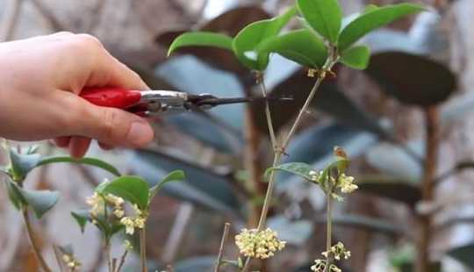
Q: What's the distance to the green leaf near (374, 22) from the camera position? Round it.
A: 83 centimetres
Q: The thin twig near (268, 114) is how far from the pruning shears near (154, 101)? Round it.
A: 8 centimetres
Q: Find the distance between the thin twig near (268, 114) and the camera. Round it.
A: 81 centimetres
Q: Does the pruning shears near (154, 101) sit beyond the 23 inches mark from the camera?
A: Yes
